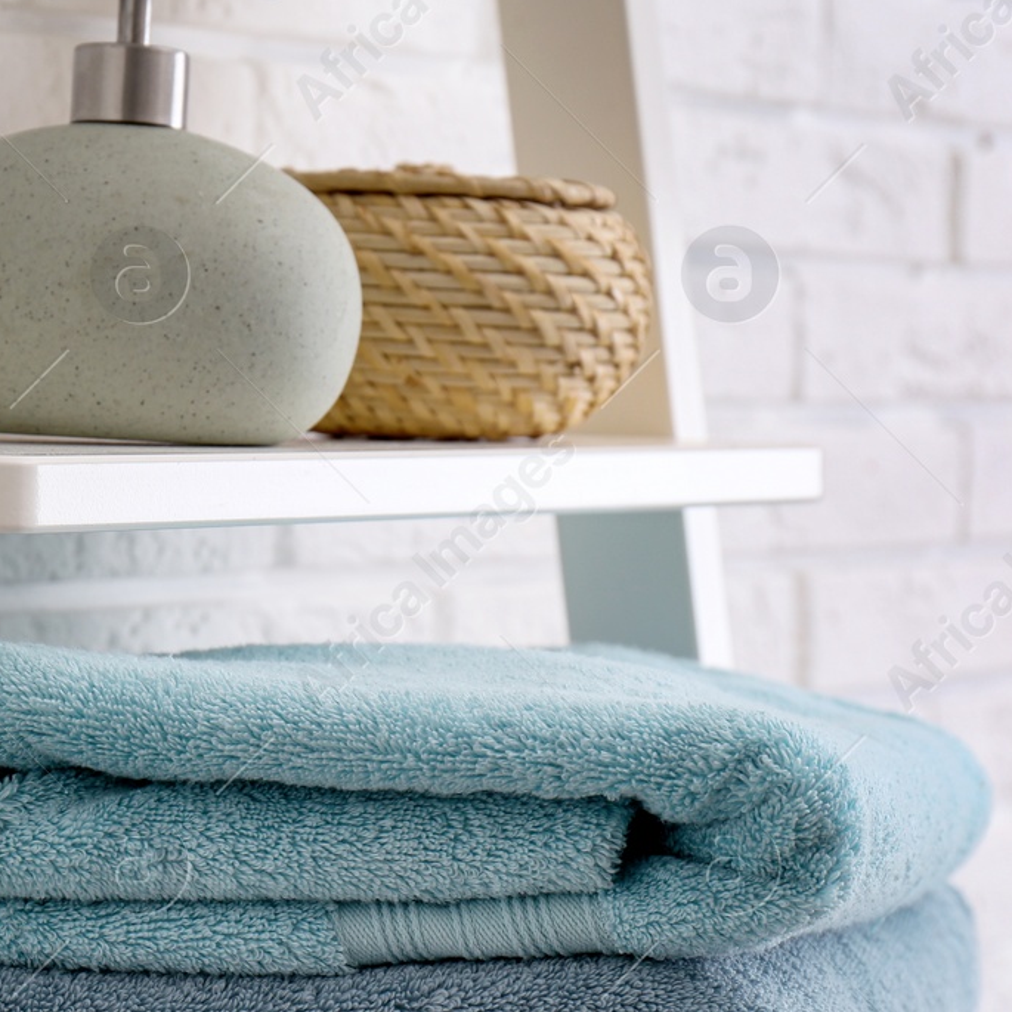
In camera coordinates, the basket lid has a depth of 104.9 cm.
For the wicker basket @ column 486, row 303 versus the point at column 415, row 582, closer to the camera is the wicker basket @ column 486, row 303.
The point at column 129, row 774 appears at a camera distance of 91.8 cm.
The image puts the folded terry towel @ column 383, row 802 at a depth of 92.3 cm.
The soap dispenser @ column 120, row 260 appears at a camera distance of 93.4 cm.
